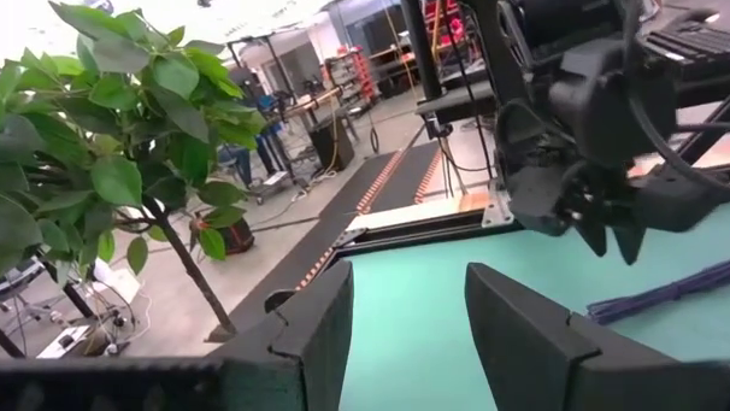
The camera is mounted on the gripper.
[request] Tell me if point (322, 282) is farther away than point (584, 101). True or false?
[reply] false
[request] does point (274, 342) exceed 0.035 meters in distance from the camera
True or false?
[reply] true
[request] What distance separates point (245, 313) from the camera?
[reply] roughly 2.442 meters
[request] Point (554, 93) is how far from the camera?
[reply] roughly 0.287 meters
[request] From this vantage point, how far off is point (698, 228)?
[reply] roughly 0.451 meters
